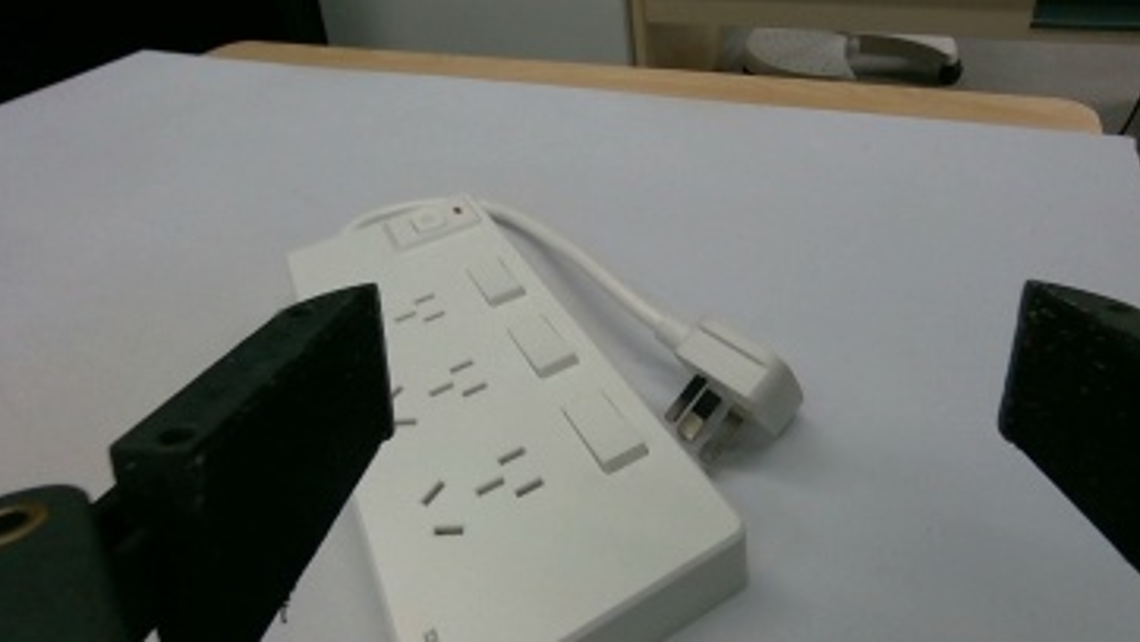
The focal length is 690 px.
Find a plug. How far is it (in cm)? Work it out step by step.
Location: (741, 369)
Edge pixels: (684, 392), (793, 376)
Size in the image = √((793 - 684)² + (392 - 376)²) = 110 px
Physical size ≈ 3.5 cm
Distance = focal length · physical size / size in the image = 690 · 3.5 / 110 = 22.0 cm
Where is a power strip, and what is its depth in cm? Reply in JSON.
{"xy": [555, 527], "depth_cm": 17.5}
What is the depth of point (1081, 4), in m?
1.276
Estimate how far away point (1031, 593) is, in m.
0.176
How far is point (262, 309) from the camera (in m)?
0.302
